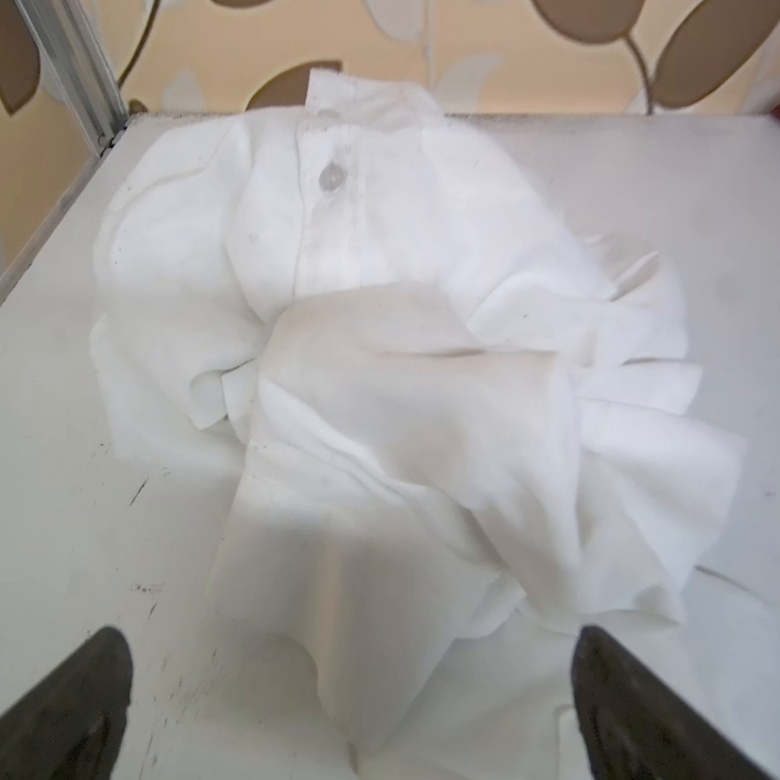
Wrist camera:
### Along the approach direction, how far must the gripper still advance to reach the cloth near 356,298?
Still 0.102 meters.

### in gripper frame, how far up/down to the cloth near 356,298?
You'd move 0.039 meters up.

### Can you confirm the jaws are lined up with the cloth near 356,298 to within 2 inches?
yes

